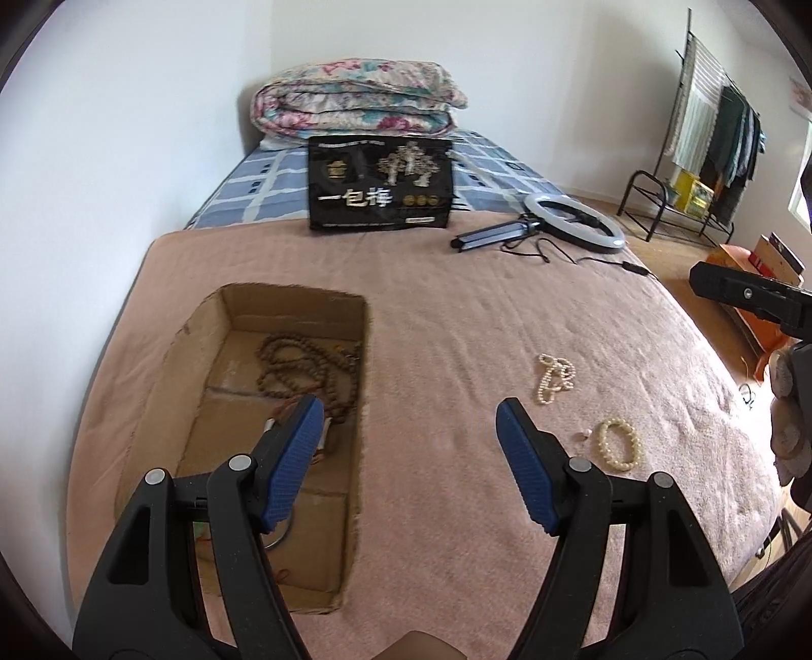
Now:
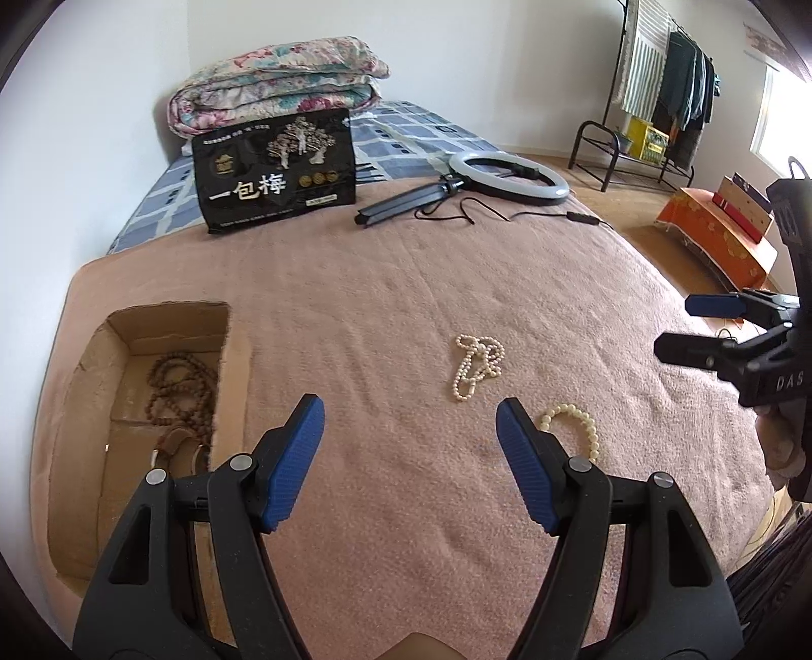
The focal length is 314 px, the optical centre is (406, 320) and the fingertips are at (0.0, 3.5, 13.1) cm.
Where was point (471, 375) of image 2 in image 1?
[551, 386]
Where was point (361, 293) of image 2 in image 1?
[462, 308]
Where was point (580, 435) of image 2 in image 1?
[626, 443]
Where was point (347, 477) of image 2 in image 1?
[455, 456]
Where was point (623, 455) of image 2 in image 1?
[657, 464]
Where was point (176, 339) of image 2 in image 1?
[289, 321]
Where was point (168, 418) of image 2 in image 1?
[284, 391]
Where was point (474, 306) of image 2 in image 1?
[552, 333]
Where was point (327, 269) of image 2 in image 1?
[429, 283]
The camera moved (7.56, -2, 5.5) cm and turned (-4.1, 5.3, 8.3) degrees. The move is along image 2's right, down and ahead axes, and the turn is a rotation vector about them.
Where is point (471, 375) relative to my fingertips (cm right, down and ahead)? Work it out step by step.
Same point in image 1: (551, 386)
Lens distortion: too large to triangulate
Depth ≈ 26.4 cm
Right of the camera ≈ 5.6 cm
Down from the camera ≈ 4.7 cm
Offset = (right, down, depth) − fingertips = (5.6, 4.7, 26.4) − (0.0, 3.5, 13.1) = (5.6, 1.2, 13.3) cm
Between the fingers? no
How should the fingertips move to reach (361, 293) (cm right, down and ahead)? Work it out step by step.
Same point in image 1: (462, 308)
Lens distortion: small
With the camera's turn undone = (462, 308) rotated by (4.1, -5.3, -8.3) degrees = (429, 280)
Parallax in x = 429 − 361 = 68 px
Pixels from centre = 429 − 406 = 23 px
Depth = (focal length × move right − pixels from centre × move ahead) / parallax = (314 × 7.56 − 23 × 5.5) / 68 = (2373.84 − 126.5) / 68 = 2247.34 / 68 = 33.0 cm
Right of the camera = (x − centre x) × depth / focal length = (361 − 406) × 33.0 / 314 = -4.7 cm
Down from the camera = (y − centre y) × depth / focal length = (293 − 320) × 33.0 / 314 = -2.8 cm
Offset = (right, down, depth) − fingertips = (-4.7, -2.8, 33.0) − (0.0, 3.5, 13.1) = (-4.7, -6.3, 19.9) cm
Between the fingers? no
